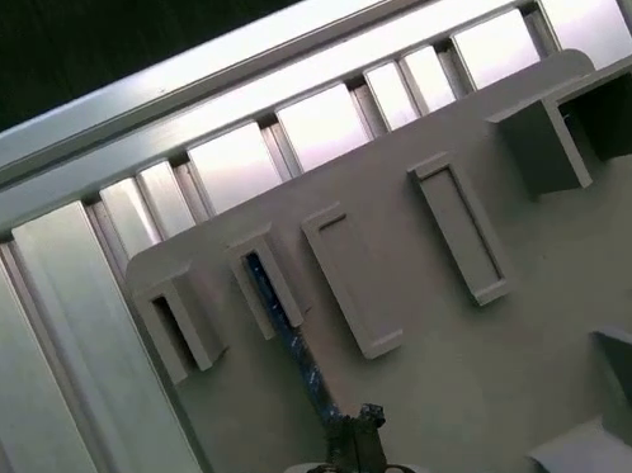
From the viewpoint of this photo, the spot at pixel (565, 398) is 0.205 m away.
A string stretched from the spot at pixel (565, 398) to the spot at pixel (556, 136) would measure 0.110 m.
From the viewpoint of this photo, the spot at pixel (419, 263) is 0.202 m away.
Taking depth into account, the spot at pixel (255, 457) and the spot at pixel (51, 334) are 0.098 m apart.
The depth at the spot at pixel (255, 457) is 0.204 m.
The spot at pixel (556, 136) is at a depth of 0.164 m.
